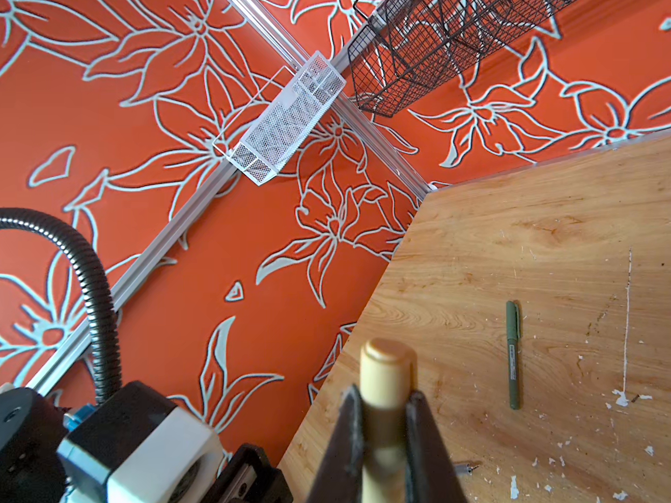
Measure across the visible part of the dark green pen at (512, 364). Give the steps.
Physical span ~ 13.2 cm
Opposite edges: (512, 301), (513, 408)
Span in the image = sqrt((513 - 512)**2 + (408 - 301)**2) = 107 px
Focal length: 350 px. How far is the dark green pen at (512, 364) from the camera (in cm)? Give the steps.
Depth = focal length * physical span / span in the image = 350 * 13.2 / 107 = 43.2 cm
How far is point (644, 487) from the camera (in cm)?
29.4
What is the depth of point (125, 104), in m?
0.665
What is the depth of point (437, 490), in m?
0.062
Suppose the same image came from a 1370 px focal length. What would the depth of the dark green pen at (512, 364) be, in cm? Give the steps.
Depth = focal length * physical span / span in the image = 1370 * 13.2 / 107 = 169.0 cm
